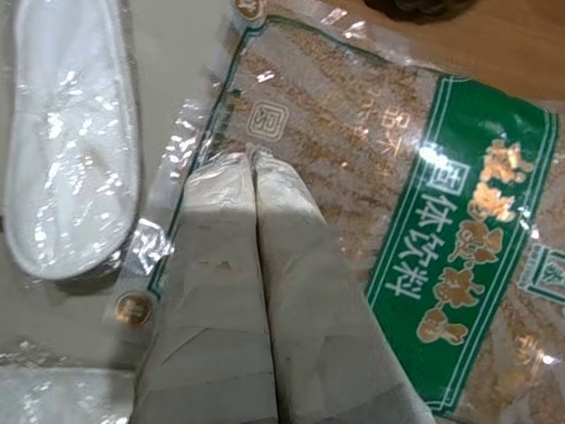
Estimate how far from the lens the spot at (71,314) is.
651 millimetres
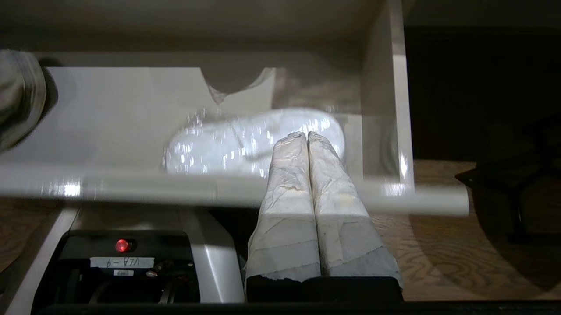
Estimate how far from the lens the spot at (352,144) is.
425 millimetres
